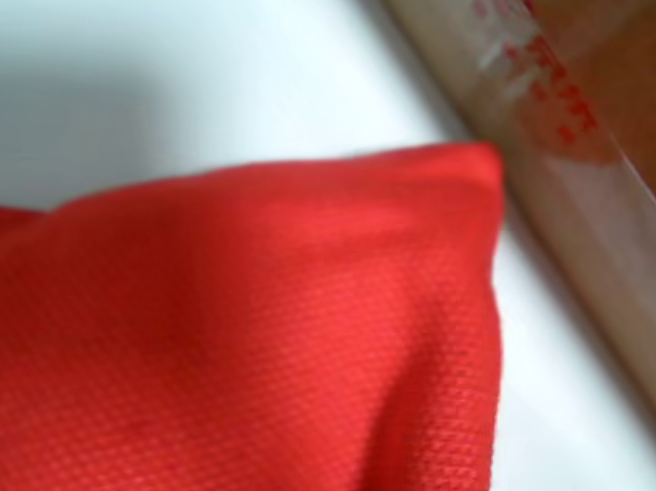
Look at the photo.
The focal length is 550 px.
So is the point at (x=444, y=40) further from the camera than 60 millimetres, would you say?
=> Yes.
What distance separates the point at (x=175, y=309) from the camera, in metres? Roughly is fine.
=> 0.07 metres.
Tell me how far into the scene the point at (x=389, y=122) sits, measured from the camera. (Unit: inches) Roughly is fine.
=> 4 inches.
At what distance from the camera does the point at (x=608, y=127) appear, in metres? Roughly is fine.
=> 0.07 metres.
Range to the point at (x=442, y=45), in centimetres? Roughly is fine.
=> 9 centimetres.
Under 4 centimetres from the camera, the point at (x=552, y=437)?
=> No.
